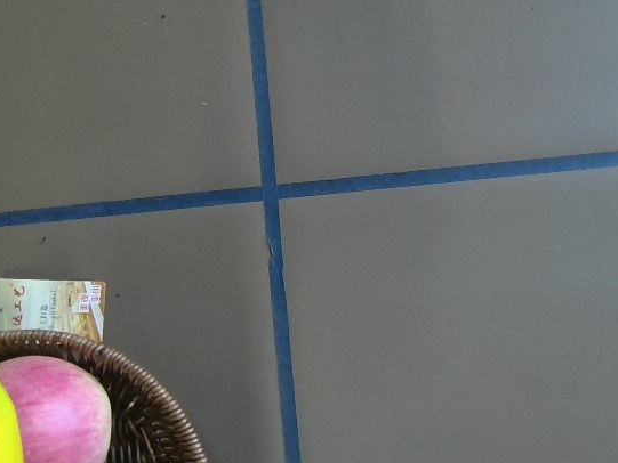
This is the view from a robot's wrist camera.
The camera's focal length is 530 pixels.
Query: The spot at column 487, row 208 farther than the spot at column 93, row 444 by? Report lengths in metres. A rough figure will do. Number only.
Result: 0.07
Query: What is the Euclidean distance between the spot at column 93, row 444 and the spot at column 487, row 208? Report lengths in metres. A rough figure will do. Number only.
Result: 0.28
Query: What's the range from the camera to the spot at column 174, row 202? Report lengths in metres. A rough figure will do. Number only.
Result: 0.36
Query: Distance, the spot at column 302, row 258 to the spot at column 174, row 202? Report lengths in metres. A rough figure will do. Number only.
Result: 0.10
Query: What is the Euclidean distance between the spot at column 586, row 373 and the spot at column 492, row 443? Report lengths in metres. A rough figure will do. Number only.
Result: 0.08
Query: Need depth of the spot at column 586, row 373 from the camera. Report lengths in metres. A rough figure will do. Number only.
Result: 0.35
Query: Estimate the distance from the camera to the spot at column 337, row 396. Report lengths in metres. A rough figure will do. Number only.
Result: 0.35
